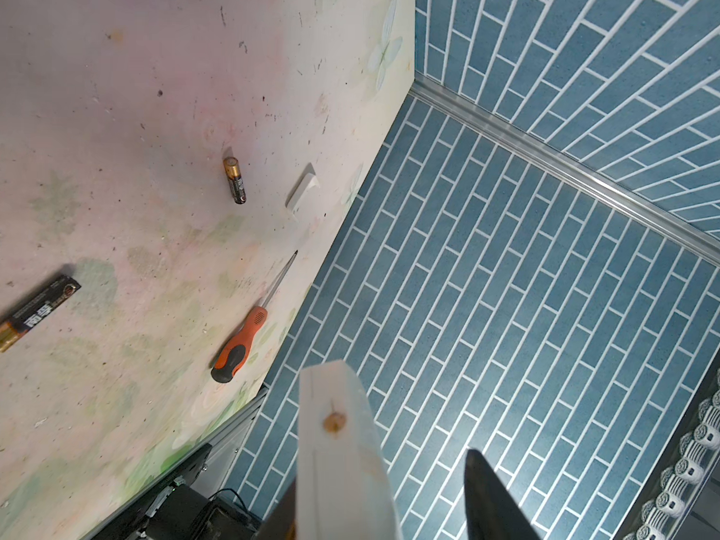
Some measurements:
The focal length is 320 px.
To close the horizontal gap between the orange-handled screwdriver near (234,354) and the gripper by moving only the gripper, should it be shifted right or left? left
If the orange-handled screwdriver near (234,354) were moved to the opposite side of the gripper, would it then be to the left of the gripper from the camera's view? no
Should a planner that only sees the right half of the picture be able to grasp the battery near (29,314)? no
